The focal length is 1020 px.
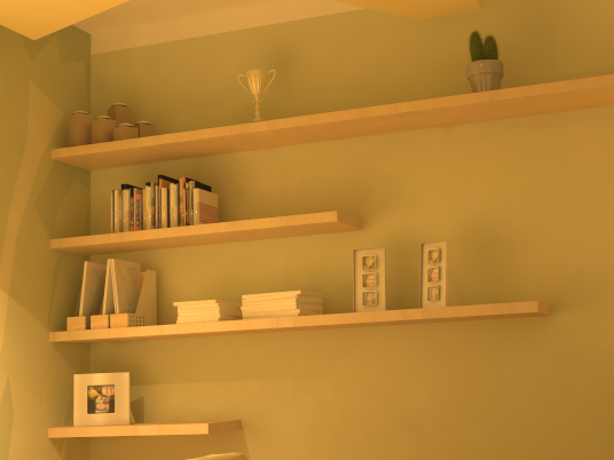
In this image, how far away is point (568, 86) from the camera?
12.1 ft

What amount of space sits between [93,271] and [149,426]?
0.75m

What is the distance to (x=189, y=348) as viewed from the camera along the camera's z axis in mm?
4473

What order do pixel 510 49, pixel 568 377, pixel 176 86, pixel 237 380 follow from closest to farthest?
pixel 568 377 → pixel 510 49 → pixel 237 380 → pixel 176 86

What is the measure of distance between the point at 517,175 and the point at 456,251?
388mm

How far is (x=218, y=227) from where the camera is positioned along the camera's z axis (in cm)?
416

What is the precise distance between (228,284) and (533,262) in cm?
133

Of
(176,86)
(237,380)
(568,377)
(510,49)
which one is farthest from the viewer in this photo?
(176,86)

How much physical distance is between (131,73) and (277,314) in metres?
1.46

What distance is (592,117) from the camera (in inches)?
155

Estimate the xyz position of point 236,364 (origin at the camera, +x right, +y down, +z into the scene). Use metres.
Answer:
(-0.30, 0.57, 4.38)

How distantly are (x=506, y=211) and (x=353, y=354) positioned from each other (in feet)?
2.82

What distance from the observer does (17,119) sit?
4321 millimetres

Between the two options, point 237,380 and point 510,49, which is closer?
point 510,49

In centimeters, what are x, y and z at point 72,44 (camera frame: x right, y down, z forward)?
(-108, -86, 474)

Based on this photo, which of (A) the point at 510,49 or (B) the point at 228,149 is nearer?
(A) the point at 510,49

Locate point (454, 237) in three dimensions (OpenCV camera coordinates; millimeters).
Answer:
(595, 30, 4082)

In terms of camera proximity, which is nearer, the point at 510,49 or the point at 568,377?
the point at 568,377

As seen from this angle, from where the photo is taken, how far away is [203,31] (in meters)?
4.65

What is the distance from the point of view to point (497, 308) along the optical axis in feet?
12.1

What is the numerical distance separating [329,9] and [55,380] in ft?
6.52

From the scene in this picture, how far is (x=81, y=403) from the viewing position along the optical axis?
4.37 meters

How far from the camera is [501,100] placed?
3.77m
